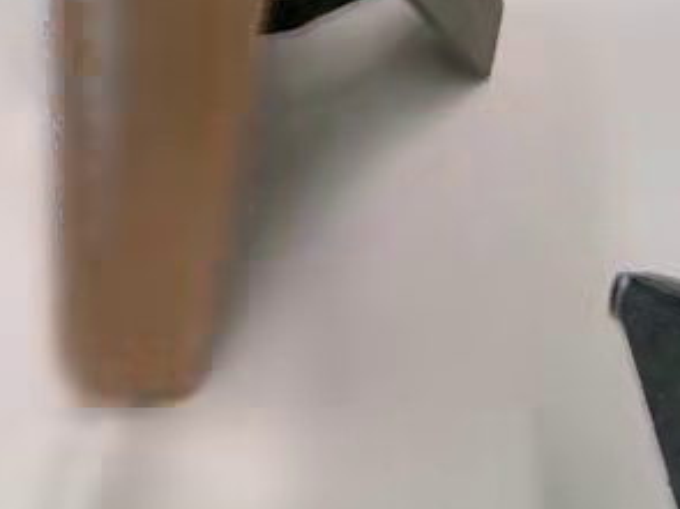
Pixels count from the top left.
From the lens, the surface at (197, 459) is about 17 cm away.
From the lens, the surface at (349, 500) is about 16 cm away.
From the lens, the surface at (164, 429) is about 18 cm away.
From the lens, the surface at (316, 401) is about 17 cm away.
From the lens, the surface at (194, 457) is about 17 cm away.
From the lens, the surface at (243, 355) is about 18 cm away.
